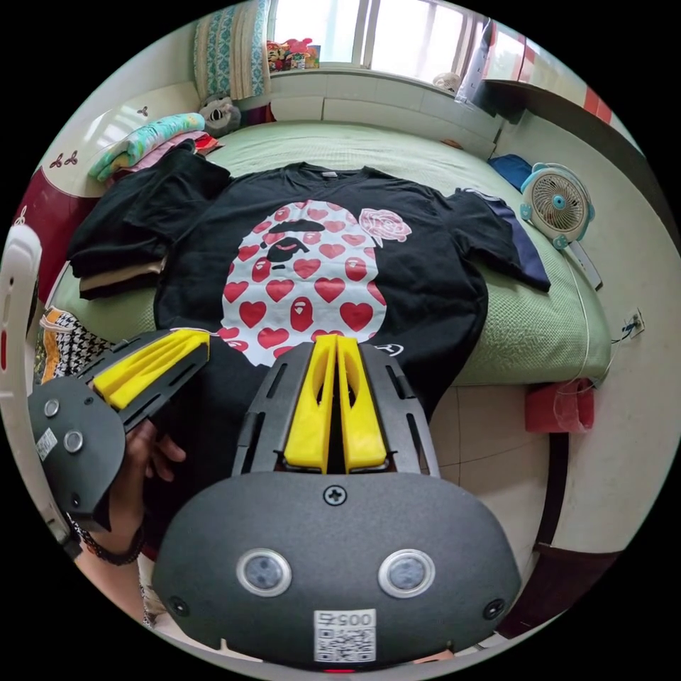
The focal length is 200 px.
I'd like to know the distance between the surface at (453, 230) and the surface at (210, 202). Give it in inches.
20.6 in
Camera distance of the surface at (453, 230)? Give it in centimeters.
31.2 cm
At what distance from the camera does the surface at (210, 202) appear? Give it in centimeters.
31.8 cm
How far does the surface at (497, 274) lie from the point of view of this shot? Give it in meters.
0.300 m
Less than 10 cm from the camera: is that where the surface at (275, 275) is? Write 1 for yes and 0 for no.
0
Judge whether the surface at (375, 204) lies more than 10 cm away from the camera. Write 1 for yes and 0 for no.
1
